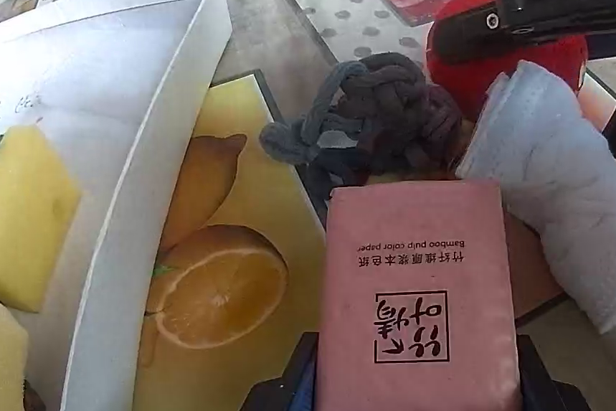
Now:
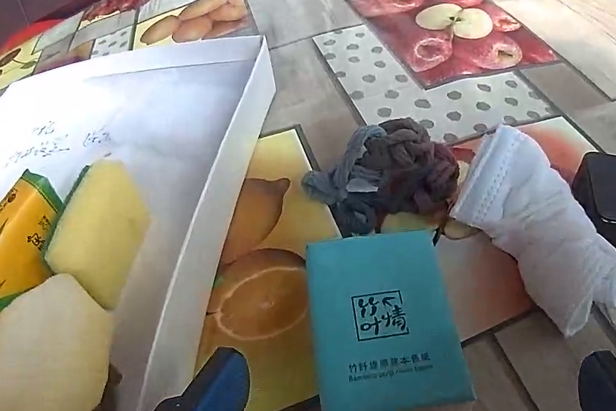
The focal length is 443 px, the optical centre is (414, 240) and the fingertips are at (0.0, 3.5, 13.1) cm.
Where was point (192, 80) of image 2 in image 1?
[132, 26]
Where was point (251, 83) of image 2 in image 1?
[197, 20]
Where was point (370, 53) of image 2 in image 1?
out of view
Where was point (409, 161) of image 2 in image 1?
[399, 107]
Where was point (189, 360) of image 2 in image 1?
[122, 378]
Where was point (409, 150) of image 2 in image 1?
[400, 92]
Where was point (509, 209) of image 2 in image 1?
[533, 169]
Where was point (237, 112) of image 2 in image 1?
[178, 55]
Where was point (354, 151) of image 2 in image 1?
[327, 97]
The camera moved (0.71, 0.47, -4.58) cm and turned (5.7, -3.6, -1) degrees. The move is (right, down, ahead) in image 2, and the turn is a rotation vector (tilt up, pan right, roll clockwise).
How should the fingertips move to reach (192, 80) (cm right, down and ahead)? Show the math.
Same point in image 1: (132, 26)
Lens distortion: too large to triangulate
Depth by eye ≈ 25.8 cm
Right of the camera ≈ -15.0 cm
Down from the camera ≈ -10.8 cm
Offset = (right, down, depth) − fingertips = (-15.0, -10.8, 25.8) − (0.0, 3.5, 13.1) = (-15.0, -14.3, 12.7) cm
Between the fingers? no
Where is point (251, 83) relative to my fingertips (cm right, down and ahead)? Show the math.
Same point in image 1: (197, 20)
Lens distortion: too large to triangulate
Depth by eye ≈ 21.4 cm
Right of the camera ≈ -8.7 cm
Down from the camera ≈ -8.4 cm
Offset = (right, down, depth) − fingertips = (-8.7, -8.4, 21.4) − (0.0, 3.5, 13.1) = (-8.7, -11.9, 8.3) cm
Between the fingers? no
